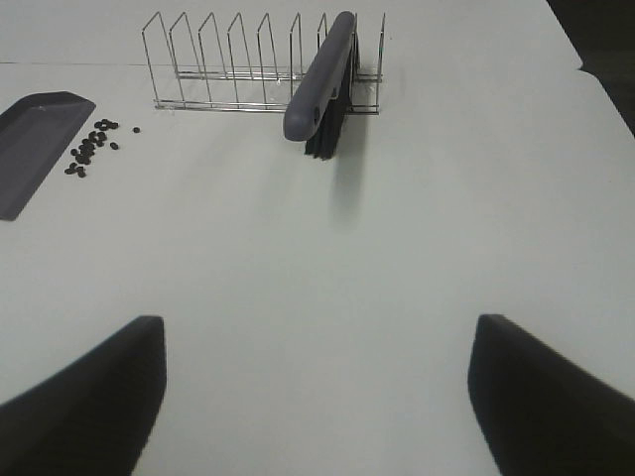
The arm brings its fingertips to the brush at pixel (322, 83) by translating the gripper 0.01 m to the right, 0.03 m up and 0.37 m forward.
